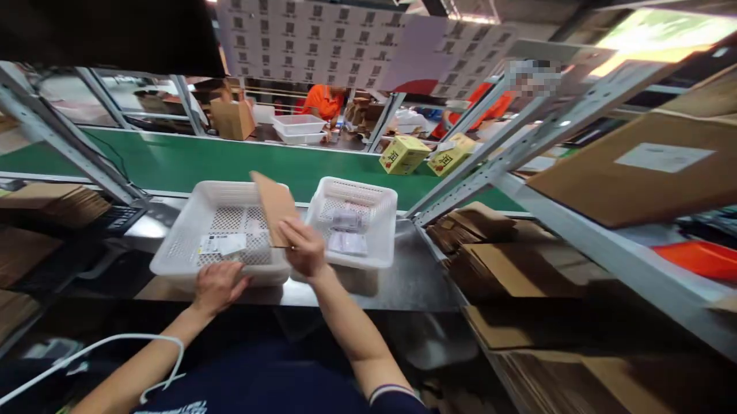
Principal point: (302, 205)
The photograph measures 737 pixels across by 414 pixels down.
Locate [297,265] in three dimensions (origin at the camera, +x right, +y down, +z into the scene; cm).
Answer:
(-0.8, 14.1, 32.1)

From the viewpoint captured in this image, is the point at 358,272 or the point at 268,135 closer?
the point at 358,272

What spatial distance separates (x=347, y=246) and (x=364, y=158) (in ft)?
3.815

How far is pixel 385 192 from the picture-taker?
2.426 ft

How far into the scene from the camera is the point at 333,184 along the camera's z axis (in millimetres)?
763

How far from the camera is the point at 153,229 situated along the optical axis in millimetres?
861

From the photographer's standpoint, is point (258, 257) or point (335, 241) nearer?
point (258, 257)

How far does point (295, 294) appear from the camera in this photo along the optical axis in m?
0.654

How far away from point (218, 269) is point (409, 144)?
141.6 cm

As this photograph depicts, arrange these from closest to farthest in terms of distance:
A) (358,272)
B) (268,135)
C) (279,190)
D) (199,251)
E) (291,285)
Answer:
(279,190) → (199,251) → (291,285) → (358,272) → (268,135)

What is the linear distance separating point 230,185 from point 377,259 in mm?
650

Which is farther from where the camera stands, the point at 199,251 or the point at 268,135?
the point at 268,135

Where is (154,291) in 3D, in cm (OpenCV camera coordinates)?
(-48.5, 37.5, 59.5)

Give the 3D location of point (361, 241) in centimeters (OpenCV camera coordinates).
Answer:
(22.9, 18.4, 69.5)

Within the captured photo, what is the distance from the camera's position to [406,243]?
889 mm

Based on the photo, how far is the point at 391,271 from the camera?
0.738 meters

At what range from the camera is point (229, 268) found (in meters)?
0.380

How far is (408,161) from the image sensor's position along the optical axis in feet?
4.013

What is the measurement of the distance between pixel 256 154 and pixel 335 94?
106.5cm

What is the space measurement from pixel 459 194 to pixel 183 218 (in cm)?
102.7

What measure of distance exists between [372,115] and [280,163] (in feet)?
3.812

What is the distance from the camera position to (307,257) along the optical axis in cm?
30.6

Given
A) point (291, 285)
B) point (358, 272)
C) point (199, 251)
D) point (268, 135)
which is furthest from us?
point (268, 135)
